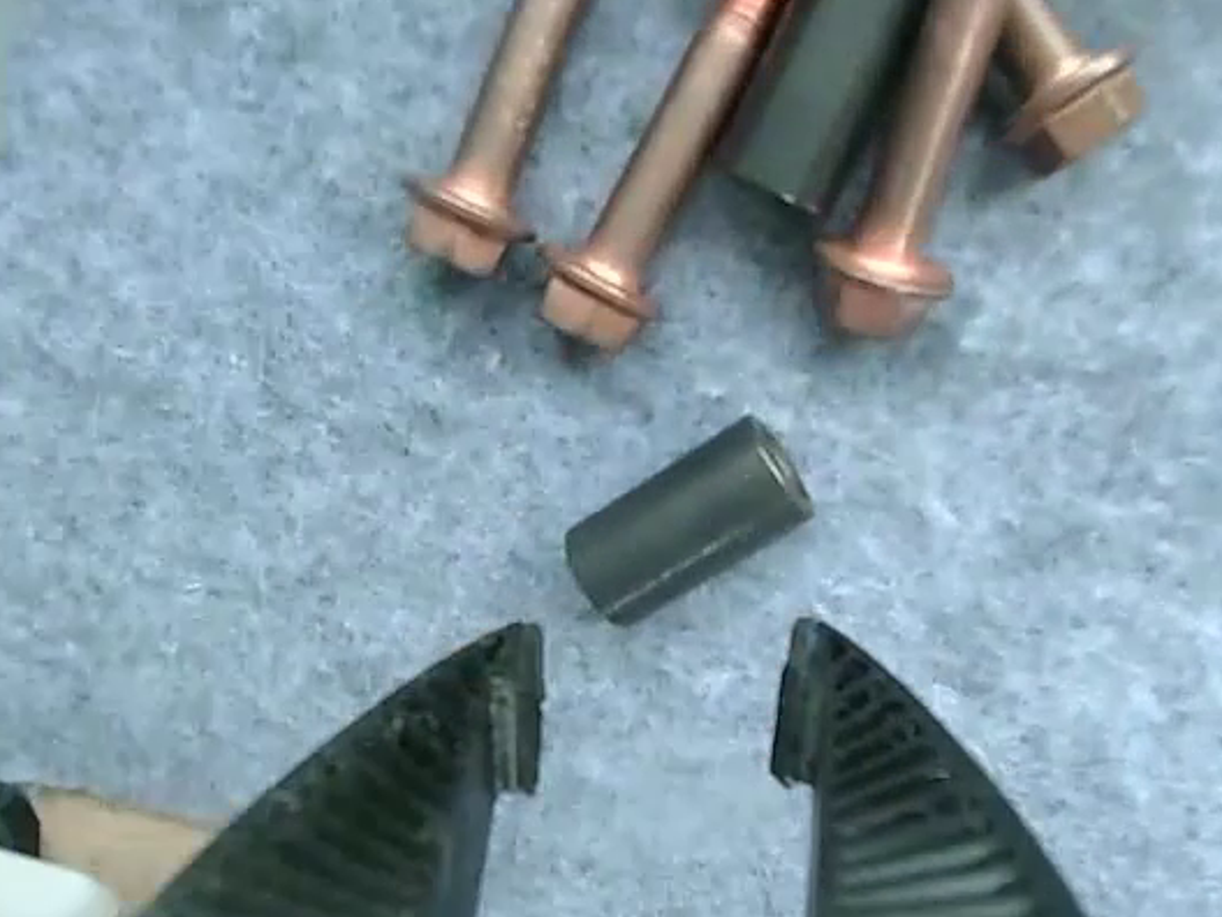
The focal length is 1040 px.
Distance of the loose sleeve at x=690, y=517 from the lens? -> about 15.0 centimeters
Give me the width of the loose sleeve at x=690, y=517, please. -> about 1.7 centimeters
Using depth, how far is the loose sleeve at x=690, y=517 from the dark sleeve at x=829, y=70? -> about 6.2 centimeters
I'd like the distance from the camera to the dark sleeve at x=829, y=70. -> about 13.2 centimeters
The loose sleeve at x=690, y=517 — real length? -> about 3.6 centimeters
